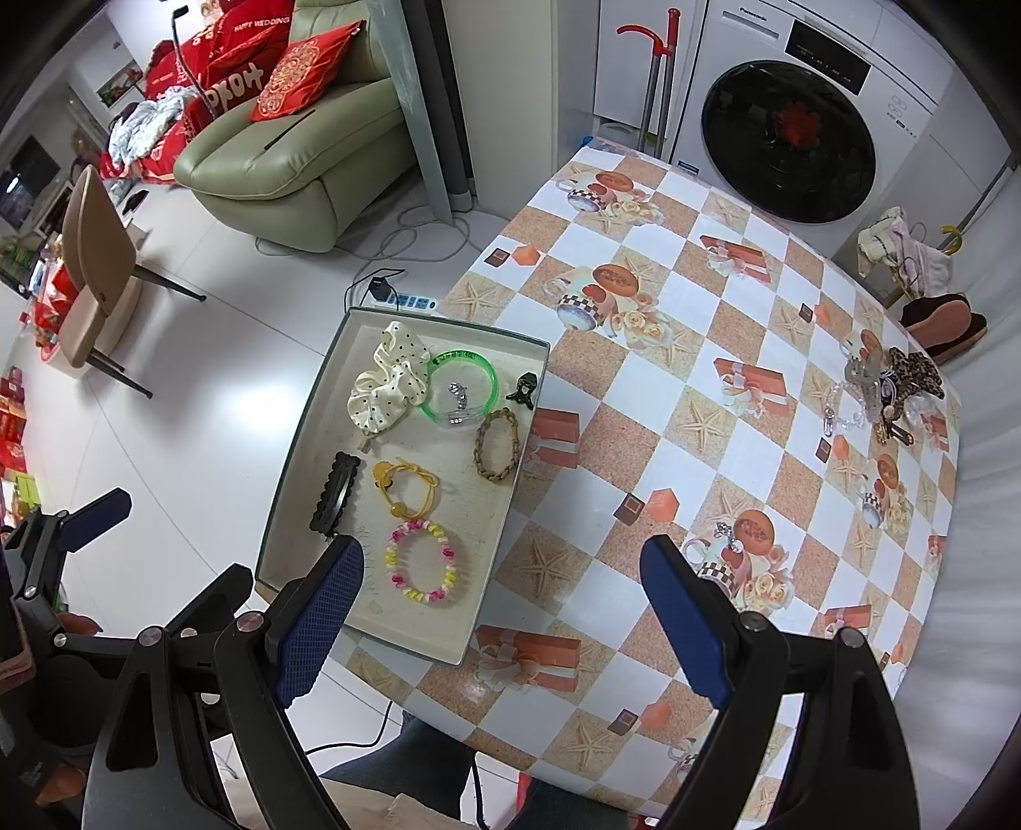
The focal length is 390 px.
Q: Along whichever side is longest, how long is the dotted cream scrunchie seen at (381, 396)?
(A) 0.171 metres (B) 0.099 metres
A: B
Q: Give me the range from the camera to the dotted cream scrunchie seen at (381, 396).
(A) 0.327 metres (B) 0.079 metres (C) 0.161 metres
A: A
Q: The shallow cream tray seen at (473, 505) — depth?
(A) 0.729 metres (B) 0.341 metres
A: B
